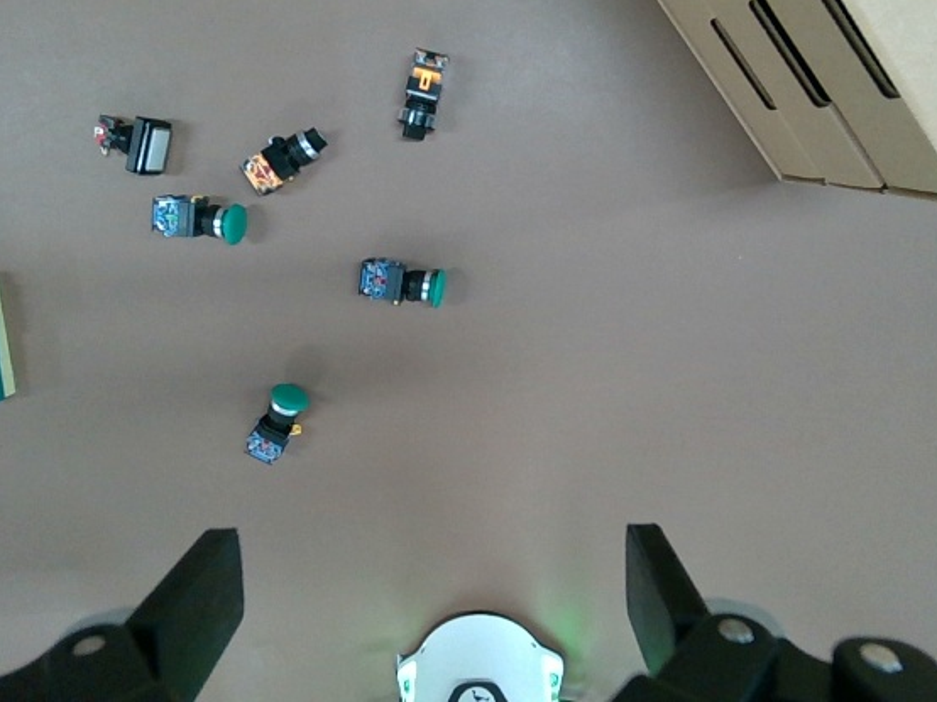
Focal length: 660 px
Query: With 0.1 m more along my pointing direction, would I still be short of the cardboard box at (843, 17)? Reply YES or NO.
Result: YES
Query: Where do I need to move, side to side and up and down, to be pointing at the cardboard box at (843, 17) (meters)?
Result: Jog 0.217 m to the right and 0.192 m up.
